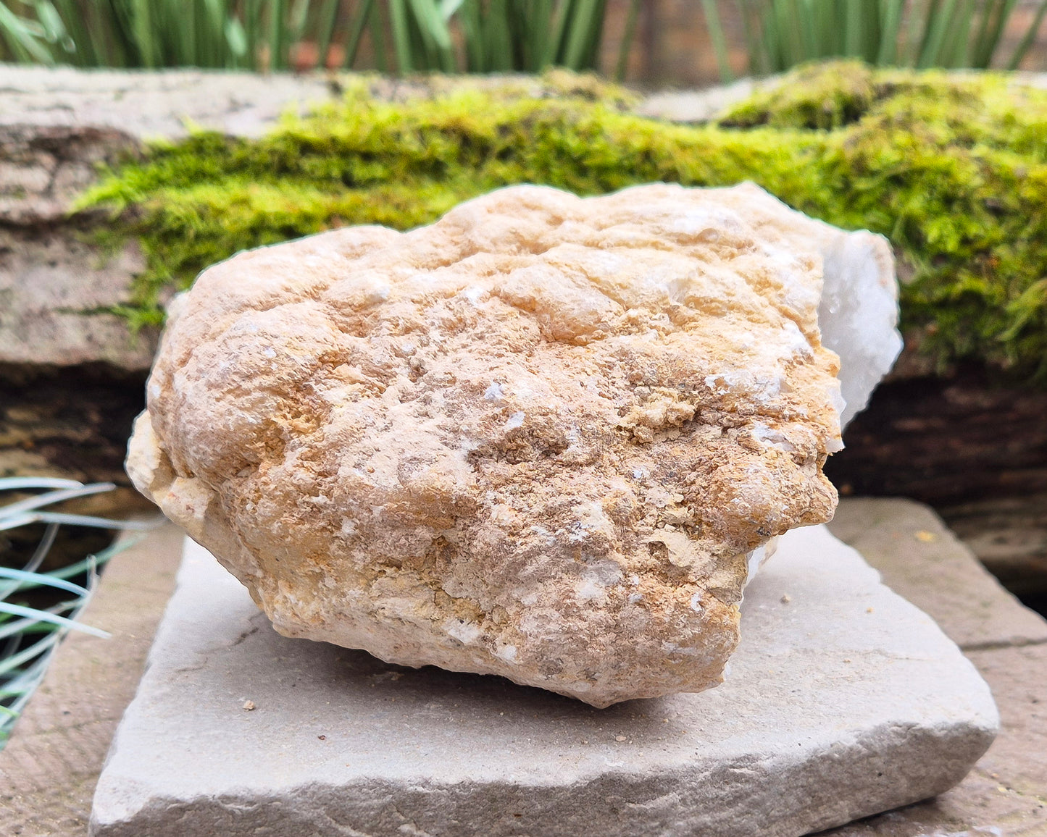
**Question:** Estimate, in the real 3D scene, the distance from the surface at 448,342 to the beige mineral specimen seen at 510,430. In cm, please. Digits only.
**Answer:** 2.6

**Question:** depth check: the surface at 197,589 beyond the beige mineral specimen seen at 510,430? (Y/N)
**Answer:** Y

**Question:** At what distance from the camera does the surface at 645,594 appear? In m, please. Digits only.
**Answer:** 0.254

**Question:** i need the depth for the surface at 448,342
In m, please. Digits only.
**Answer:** 0.274

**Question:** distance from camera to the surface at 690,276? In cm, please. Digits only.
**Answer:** 28.1

